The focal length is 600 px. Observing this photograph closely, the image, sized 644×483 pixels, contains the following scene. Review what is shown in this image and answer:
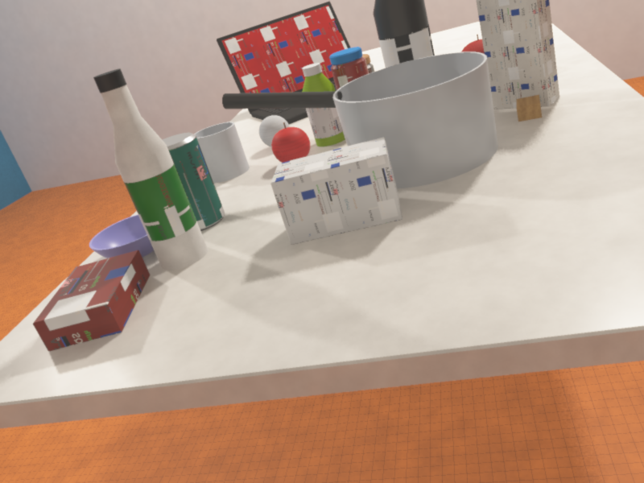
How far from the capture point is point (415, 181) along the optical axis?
73.3 centimetres

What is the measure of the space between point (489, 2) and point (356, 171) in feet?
1.30

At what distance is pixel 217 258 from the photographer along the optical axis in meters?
0.71

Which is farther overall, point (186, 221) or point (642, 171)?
point (186, 221)

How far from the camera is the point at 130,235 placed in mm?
829

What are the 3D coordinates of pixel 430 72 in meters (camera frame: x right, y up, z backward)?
(0.155, 0.241, -0.854)

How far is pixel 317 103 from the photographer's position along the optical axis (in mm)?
812

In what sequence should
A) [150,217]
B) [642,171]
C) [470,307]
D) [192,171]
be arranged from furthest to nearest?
1. [192,171]
2. [150,217]
3. [642,171]
4. [470,307]

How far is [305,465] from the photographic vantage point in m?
1.33

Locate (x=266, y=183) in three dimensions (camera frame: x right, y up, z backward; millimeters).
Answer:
(-84, 89, -915)

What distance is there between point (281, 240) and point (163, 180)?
0.15m

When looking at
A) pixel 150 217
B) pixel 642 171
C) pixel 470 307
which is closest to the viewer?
pixel 470 307

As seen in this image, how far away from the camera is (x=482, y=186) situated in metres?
0.68

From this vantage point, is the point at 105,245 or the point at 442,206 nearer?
the point at 442,206

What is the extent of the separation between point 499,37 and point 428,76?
121 mm

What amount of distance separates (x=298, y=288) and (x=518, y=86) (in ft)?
1.69

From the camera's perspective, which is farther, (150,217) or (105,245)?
(105,245)

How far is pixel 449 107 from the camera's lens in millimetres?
694

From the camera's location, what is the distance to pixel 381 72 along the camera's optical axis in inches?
33.83

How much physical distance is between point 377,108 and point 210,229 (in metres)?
0.28

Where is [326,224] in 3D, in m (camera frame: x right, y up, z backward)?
(0.005, 0.019, -0.669)

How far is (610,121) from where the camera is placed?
0.75 metres

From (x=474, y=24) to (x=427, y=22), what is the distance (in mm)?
925
